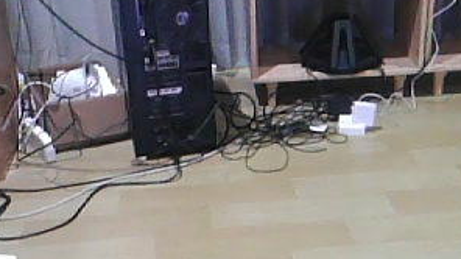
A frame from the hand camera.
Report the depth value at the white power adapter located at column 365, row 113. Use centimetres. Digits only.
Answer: 240.9
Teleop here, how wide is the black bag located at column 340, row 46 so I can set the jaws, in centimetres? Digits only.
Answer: 23.5
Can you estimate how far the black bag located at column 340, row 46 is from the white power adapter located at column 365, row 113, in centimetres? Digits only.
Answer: 27.9
